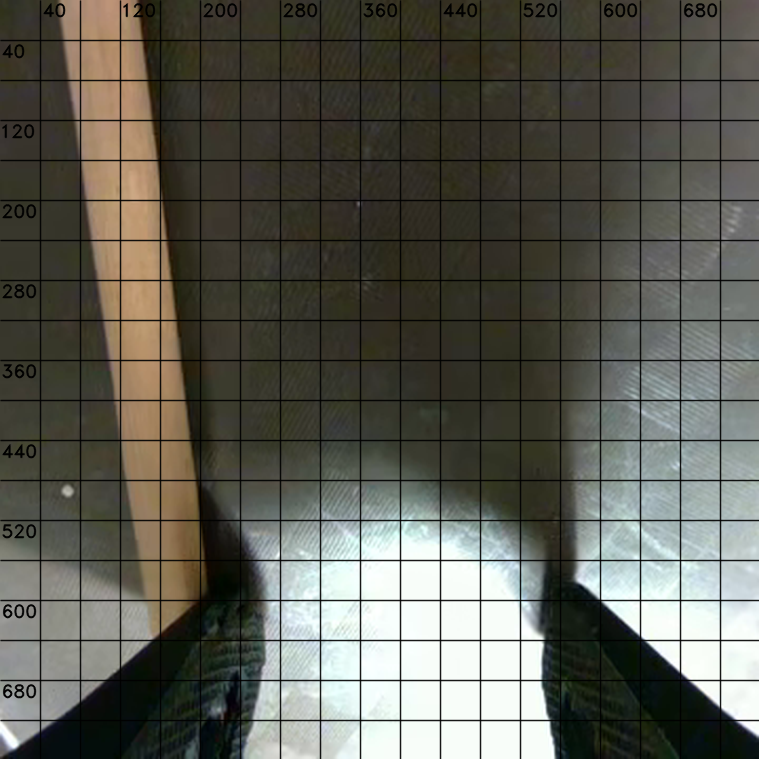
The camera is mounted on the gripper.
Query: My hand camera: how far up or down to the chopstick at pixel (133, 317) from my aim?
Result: Up by 4.5 centimetres.
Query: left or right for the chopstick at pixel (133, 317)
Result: Left.
